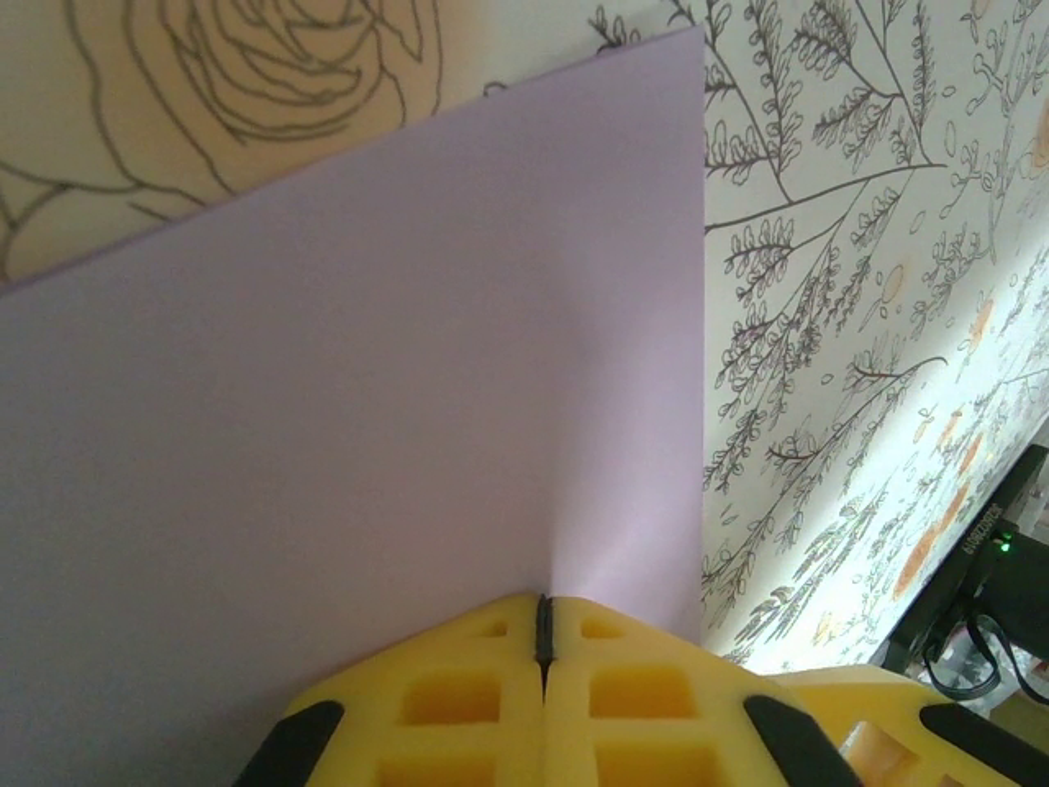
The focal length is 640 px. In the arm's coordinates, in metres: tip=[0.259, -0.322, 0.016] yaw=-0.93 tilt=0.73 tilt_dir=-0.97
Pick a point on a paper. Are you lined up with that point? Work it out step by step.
Paper: at (377, 377)
Spot straight below the gripper: (534, 621)
Offset right in the image ≈ -0.020 m
Offset up in the image ≈ 0.047 m
Image right, in the arm's axes = (cos(yaw), sin(yaw)) = (cos(-0.93), sin(-0.93)) = (0.598, -0.802)
Image up, in the arm's axes = (-sin(yaw), cos(yaw)) = (0.802, 0.598)
Move = offset right × image right + offset up × image up = -0.020 × (0.598, -0.802) + 0.047 × (0.802, 0.598) = (0.026, 0.044) m
New position = tip + move = (0.259, -0.322) + (0.026, 0.044) = (0.285, -0.278) m
Distance to move = √(0.026² + 0.044²) = 0.051 m
Lined up (within 0.02 m)? 0.051 ≥ 0.02, so no
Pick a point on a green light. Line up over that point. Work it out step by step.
Green light: at (1005, 546)
Spot straight below the gripper: (534, 621)
Offset right in the image ≈ 0.350 m
Offset up in the image ≈ -0.179 m (measured parallel to the ground, though from here the point appears above the landing spot)
Image right, in the arm's axes = (cos(yaw), sin(yaw)) = (cos(-0.93), sin(-0.93)) = (0.598, -0.802)
Image up, in the arm's axes = (-sin(yaw), cos(yaw)) = (0.802, 0.598)
Move = offset right × image right + offset up × image up = 0.350 × (0.598, -0.802) + (-0.179) × (0.802, 0.598) = (0.066, -0.388) m
New position = tip + move = (0.259, -0.322) + (0.066, -0.388) = (0.325, -0.710) m
Distance to move = √(0.066² + (-0.388)²) = 0.394 m
Lined up to begin with (within 0.02 m)? 0.394 ≥ 0.02, so no
